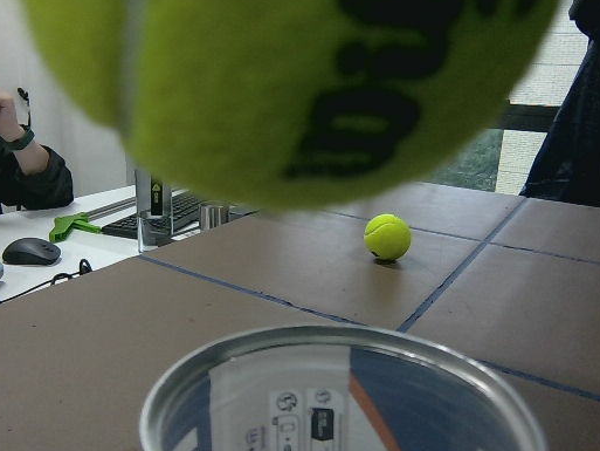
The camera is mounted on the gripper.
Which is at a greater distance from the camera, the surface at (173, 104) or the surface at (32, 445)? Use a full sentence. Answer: Of the surface at (173, 104) and the surface at (32, 445), the one farther from the camera is the surface at (32, 445).
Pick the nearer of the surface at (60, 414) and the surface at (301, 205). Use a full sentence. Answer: From the camera's viewpoint, the closer of the surface at (60, 414) and the surface at (301, 205) is the surface at (301, 205).
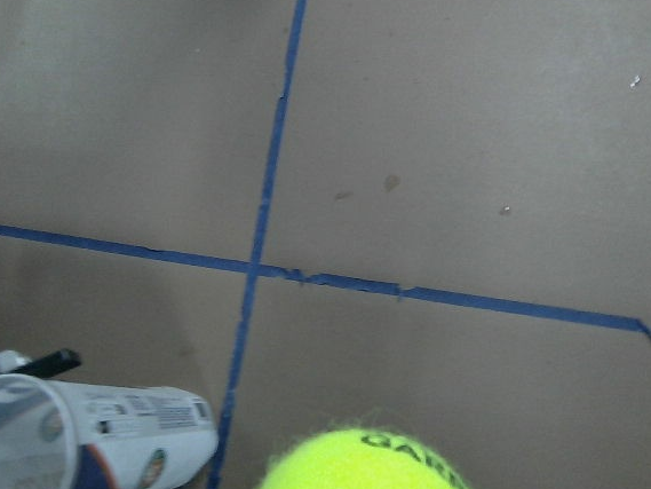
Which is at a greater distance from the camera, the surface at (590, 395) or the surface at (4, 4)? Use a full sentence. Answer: Of the surface at (590, 395) and the surface at (4, 4), the one farther from the camera is the surface at (4, 4).
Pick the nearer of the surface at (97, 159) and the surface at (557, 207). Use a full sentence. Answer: From the camera's viewpoint, the closer of the surface at (97, 159) and the surface at (557, 207) is the surface at (557, 207).
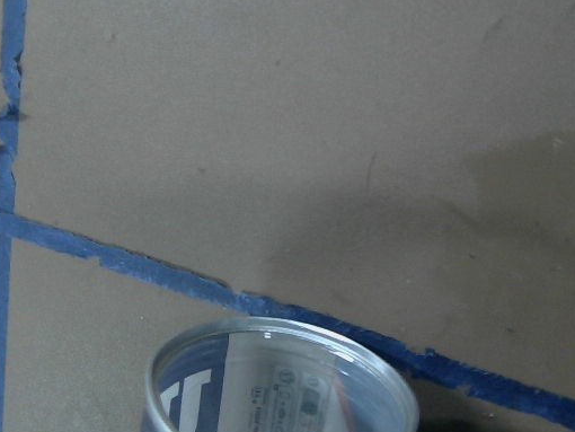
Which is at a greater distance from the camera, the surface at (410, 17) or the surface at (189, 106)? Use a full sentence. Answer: Of the surface at (410, 17) and the surface at (189, 106), the one farther from the camera is the surface at (189, 106).
